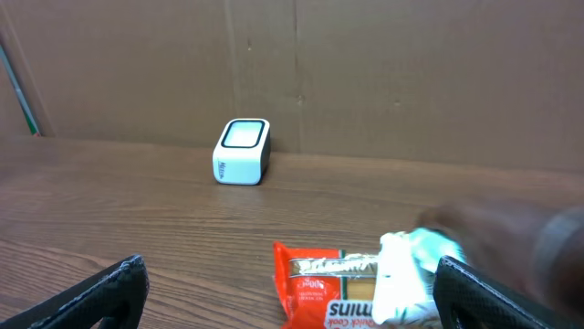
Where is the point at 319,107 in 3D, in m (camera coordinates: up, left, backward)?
(0.114, -0.063, -0.608)

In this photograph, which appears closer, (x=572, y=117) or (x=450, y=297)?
(x=450, y=297)

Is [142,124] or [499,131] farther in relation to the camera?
[142,124]

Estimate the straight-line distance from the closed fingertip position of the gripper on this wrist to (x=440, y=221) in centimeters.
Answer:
38.7

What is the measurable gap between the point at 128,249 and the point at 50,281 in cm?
8.5

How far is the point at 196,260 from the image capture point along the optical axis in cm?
36.7

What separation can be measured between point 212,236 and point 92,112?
24.84 inches

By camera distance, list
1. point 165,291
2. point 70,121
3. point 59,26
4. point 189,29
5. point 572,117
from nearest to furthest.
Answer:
point 165,291 < point 572,117 < point 189,29 < point 59,26 < point 70,121

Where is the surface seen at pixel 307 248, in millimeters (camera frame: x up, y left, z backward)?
(-108, -23, -378)

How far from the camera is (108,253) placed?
385 mm

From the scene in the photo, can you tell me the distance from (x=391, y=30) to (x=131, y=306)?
55.5 centimetres

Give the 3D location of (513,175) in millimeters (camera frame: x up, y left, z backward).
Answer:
(-21, -400, -524)

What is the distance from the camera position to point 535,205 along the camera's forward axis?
441 mm

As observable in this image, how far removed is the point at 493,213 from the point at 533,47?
274 millimetres

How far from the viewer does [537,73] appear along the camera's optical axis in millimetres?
477

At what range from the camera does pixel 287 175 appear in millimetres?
565

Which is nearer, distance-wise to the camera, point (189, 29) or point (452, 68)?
point (452, 68)

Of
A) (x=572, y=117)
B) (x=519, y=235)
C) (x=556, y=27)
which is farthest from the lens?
(x=572, y=117)

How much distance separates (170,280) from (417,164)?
48.1cm

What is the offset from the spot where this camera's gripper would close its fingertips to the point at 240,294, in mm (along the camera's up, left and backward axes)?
(-106, 52, -222)

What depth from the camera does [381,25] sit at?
515mm

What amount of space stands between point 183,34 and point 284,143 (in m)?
0.32

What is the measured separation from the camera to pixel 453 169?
55.7cm

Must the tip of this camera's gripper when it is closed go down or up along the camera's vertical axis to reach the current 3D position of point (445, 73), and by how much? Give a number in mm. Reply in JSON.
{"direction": "up", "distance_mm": 192}

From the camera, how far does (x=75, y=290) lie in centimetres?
6.9

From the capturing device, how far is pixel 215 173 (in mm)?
537

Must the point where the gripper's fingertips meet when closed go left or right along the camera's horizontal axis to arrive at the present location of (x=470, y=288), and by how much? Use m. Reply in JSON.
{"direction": "right", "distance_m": 0.047}
